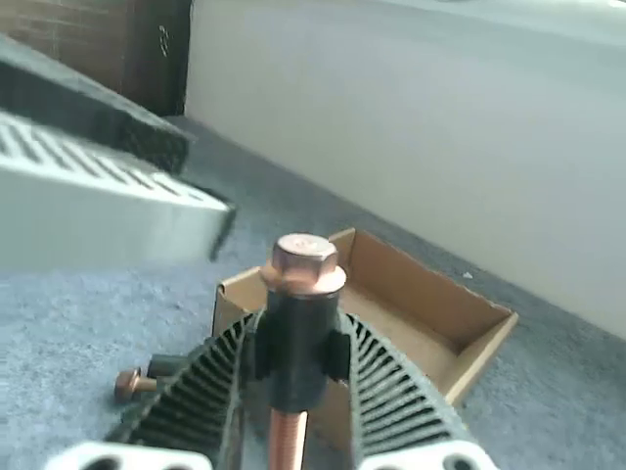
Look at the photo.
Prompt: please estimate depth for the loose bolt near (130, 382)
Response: about 9.7 in

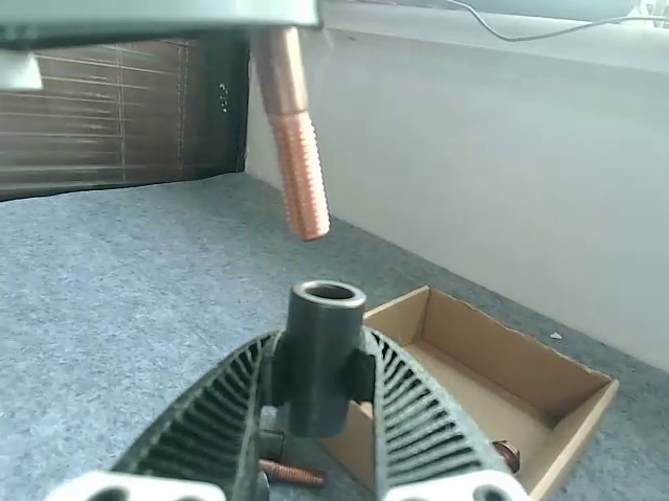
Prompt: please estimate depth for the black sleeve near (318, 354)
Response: about 4.3 in

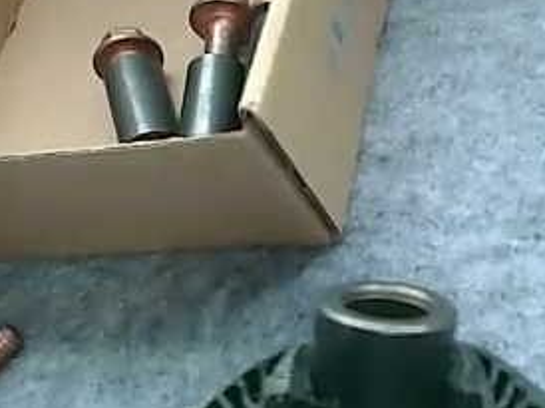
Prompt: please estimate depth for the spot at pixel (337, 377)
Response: about 4.6 in

